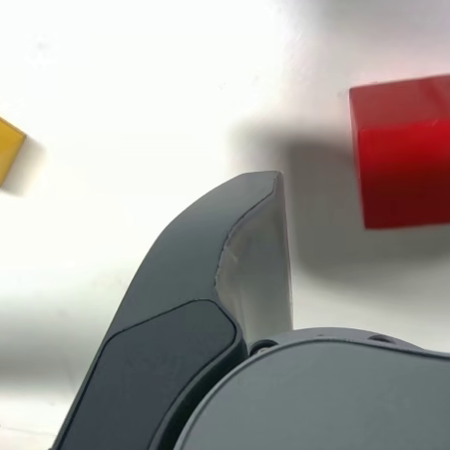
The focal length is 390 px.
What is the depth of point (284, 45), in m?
0.14
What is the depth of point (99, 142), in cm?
17.5
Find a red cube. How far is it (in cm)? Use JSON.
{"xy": [422, 130], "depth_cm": 12.0}
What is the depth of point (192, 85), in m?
0.16
